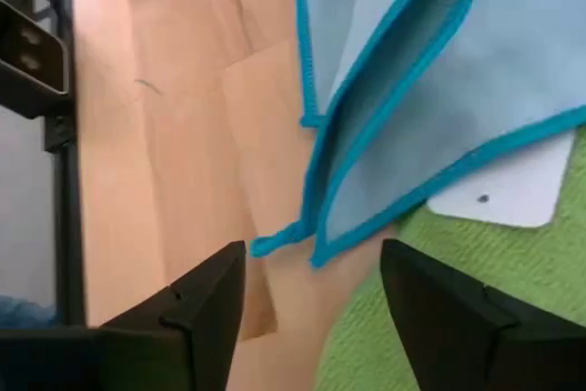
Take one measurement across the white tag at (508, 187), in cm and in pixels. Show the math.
Real size ≈ 2.3 cm
Opposite edges: (497, 160), (525, 227)
Size in the image = √((525 - 497)² + (227 - 160)²) = 73 px
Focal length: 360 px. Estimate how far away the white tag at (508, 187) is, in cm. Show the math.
Depth = focal length · real size / size in the image = 360 · 2.3 / 73 = 11.3 cm
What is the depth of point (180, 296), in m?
0.069
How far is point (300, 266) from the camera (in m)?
0.146
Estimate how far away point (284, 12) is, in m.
0.188
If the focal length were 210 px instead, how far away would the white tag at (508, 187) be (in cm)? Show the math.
Depth = focal length · real size / size in the image = 210 · 2.3 / 73 = 6.6 cm
